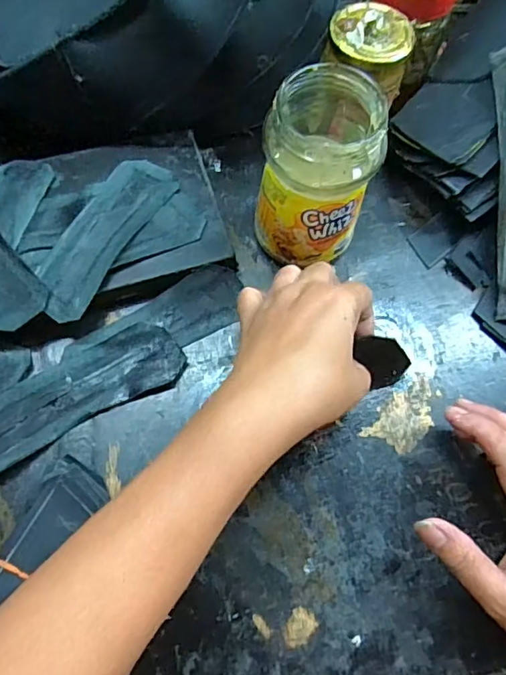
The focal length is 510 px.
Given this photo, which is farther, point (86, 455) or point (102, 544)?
point (86, 455)

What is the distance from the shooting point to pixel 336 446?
358 millimetres

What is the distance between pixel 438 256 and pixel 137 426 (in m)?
0.271

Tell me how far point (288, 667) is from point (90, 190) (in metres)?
0.356

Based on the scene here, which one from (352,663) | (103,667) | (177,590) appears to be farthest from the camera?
(352,663)

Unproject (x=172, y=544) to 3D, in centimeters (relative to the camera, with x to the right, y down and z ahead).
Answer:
(-3.6, 9.2, 22.8)

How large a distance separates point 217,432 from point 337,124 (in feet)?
0.737

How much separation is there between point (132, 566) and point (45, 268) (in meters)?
0.232

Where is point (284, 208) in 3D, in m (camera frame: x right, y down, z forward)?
(0.022, -0.087, 0.347)

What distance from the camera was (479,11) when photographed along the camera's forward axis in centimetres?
42.7

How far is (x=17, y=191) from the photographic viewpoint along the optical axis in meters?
0.395

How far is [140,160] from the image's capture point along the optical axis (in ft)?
1.345

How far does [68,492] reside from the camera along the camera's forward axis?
0.314 meters

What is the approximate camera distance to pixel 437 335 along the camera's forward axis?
0.394m

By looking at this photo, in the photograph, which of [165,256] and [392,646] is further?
[165,256]

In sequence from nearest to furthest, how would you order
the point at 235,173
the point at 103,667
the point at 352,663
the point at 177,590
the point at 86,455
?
1. the point at 103,667
2. the point at 177,590
3. the point at 352,663
4. the point at 86,455
5. the point at 235,173

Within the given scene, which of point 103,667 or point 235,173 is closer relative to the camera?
point 103,667

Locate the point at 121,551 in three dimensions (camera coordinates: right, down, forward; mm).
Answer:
(-57, 93, 222)

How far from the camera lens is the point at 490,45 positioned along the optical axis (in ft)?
1.371

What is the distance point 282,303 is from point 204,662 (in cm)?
22.1

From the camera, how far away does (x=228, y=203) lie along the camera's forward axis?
1.402 ft

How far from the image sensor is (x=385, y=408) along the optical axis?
0.370m

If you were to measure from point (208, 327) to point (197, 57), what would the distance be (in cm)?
19.0
